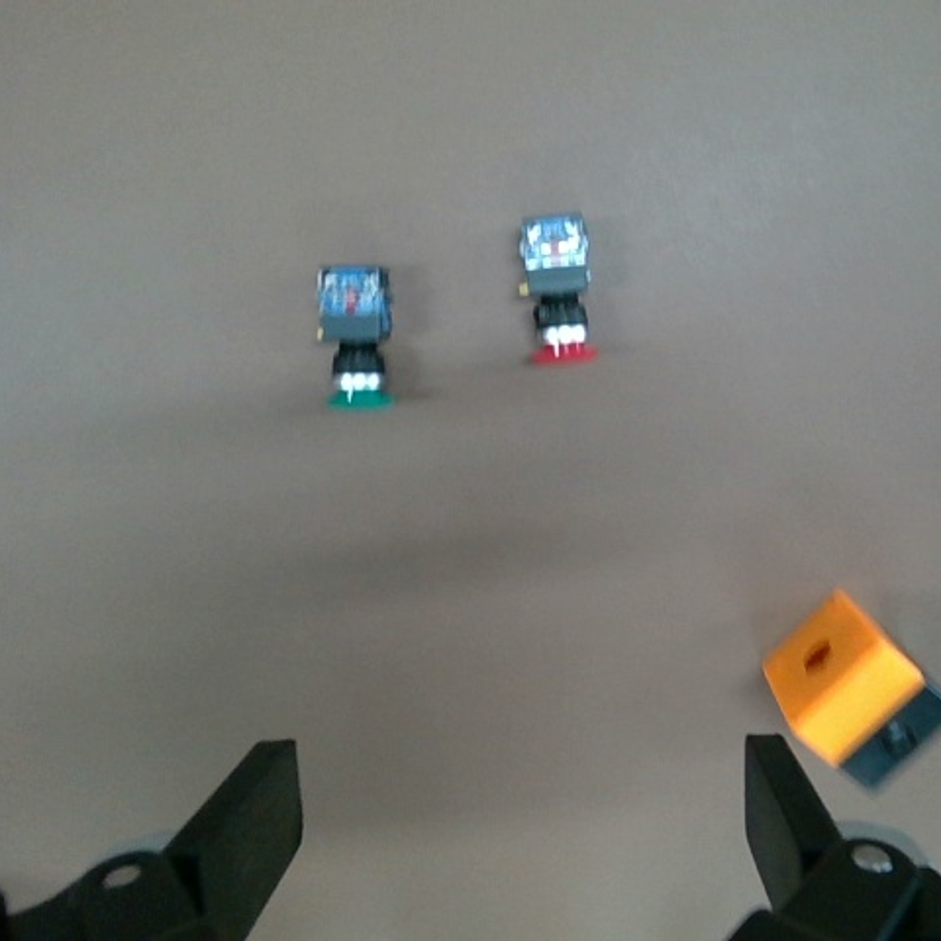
From the camera's view, is the claim 'the orange block @ (845, 681) is not left of the red button @ (563, 297)' mistaken?
no

If someone looked at this image through the back of the sheet, on which side of the green button @ (357, 334) would they see the orange block @ (845, 681), left or right?
left

If the green button @ (357, 334) is towed to the right on screen, is it being pulled toward the red button @ (563, 297)?
yes

Suppose the photo is turned upside down. Does the green button @ (357, 334) end up nearer the top than the orange block @ (845, 681)?
no

